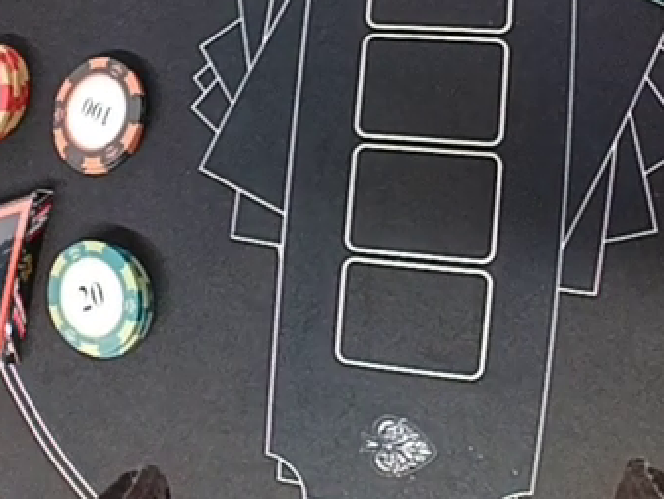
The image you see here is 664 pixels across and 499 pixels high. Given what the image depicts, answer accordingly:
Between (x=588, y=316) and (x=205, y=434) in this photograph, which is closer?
(x=588, y=316)

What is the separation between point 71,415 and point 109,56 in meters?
0.14

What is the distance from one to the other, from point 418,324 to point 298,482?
6.8 centimetres

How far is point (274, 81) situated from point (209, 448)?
126mm

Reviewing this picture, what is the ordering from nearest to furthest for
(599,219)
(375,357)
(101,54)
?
1. (599,219)
2. (375,357)
3. (101,54)

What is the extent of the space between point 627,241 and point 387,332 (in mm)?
78

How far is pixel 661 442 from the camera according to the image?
0.18 m

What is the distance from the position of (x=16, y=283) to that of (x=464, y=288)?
0.17 m

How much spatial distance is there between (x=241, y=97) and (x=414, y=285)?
0.08 metres

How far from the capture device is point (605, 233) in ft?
0.62

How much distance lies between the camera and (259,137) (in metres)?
0.22

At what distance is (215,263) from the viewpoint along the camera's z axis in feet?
0.73

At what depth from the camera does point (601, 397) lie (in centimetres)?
18.9

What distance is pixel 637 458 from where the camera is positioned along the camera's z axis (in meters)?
0.19

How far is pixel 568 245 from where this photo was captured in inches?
7.54

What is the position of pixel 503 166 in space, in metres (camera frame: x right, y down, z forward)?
(0.051, -0.024, 0.196)

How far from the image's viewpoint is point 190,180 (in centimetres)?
22.5

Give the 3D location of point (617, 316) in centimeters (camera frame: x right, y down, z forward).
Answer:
(8.4, 2.1, 18.8)

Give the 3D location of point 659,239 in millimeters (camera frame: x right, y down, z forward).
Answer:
(96, -1, 184)

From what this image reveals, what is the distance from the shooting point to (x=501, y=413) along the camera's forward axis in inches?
7.80

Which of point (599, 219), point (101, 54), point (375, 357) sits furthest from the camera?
point (101, 54)

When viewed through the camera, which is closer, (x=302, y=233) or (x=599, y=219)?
(x=599, y=219)
